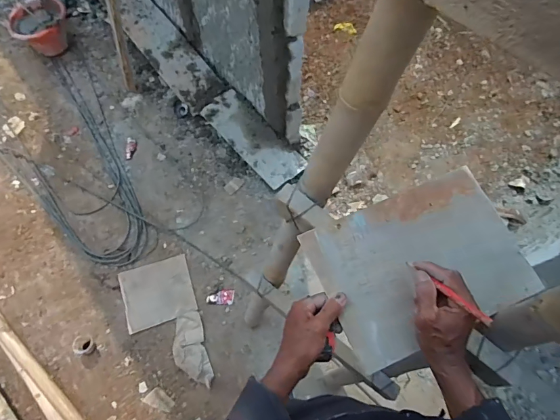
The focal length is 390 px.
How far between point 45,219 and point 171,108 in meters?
0.791

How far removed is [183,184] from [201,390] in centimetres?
88.5

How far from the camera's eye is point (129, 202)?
5.678 ft

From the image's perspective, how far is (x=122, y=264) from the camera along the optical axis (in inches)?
63.47

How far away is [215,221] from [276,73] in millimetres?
681

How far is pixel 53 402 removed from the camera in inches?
52.18

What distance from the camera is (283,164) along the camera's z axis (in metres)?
1.876

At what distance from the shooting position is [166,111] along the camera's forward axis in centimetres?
193.7

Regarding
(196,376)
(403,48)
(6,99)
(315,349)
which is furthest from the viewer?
(6,99)

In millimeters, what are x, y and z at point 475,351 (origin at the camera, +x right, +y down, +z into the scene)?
(301, 218, 608)

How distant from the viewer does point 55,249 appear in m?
1.633

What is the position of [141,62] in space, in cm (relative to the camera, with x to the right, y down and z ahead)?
(-73.6, -78.4, 203.2)

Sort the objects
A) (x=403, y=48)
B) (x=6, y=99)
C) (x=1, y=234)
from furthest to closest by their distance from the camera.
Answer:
(x=6, y=99)
(x=1, y=234)
(x=403, y=48)

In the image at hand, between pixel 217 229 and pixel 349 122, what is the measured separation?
1.265m

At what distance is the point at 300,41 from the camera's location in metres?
1.374

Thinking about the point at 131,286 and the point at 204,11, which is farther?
the point at 204,11

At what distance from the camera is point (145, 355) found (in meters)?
1.494

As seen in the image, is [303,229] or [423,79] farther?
[423,79]

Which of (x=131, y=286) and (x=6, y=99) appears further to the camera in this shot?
(x=6, y=99)

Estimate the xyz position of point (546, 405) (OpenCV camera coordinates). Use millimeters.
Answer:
(1020, 750, 1521)

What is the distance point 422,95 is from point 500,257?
5.182ft

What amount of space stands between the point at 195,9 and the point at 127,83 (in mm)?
523

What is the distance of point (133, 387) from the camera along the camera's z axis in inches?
56.63
